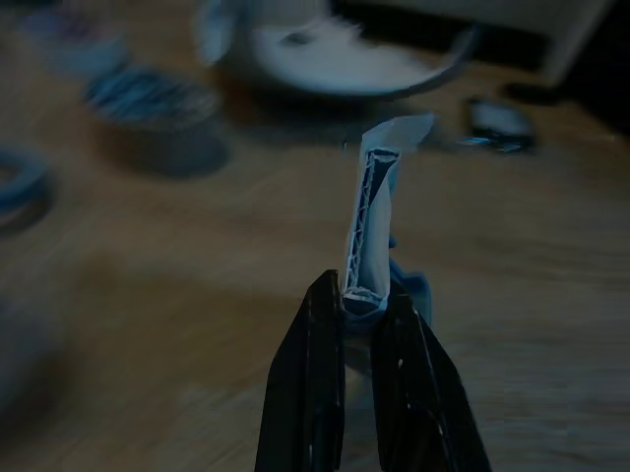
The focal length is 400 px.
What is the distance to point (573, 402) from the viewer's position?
176 mm

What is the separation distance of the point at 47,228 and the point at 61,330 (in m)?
0.065

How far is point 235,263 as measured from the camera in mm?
203

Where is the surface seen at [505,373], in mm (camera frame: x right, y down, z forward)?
(88, 64, 181)

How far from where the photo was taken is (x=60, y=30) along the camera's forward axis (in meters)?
0.356

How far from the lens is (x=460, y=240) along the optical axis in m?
0.249

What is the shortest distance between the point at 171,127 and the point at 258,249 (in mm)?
93

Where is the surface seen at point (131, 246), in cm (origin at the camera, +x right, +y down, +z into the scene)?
(-9.3, 0.6, 20.1)

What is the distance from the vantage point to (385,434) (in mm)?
75

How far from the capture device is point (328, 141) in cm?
31.4

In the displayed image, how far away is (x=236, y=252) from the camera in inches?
8.23

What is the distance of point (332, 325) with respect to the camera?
0.080 metres

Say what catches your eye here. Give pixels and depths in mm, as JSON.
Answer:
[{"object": "small blue-and-white packet", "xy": [377, 221], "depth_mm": 100}]

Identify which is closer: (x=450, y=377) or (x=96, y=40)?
(x=450, y=377)

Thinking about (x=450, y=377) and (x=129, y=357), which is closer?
(x=450, y=377)

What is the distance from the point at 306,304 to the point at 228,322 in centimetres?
10.0

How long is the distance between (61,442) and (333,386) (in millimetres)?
118

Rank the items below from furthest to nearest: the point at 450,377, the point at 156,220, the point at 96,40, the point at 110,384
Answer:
the point at 96,40
the point at 156,220
the point at 110,384
the point at 450,377
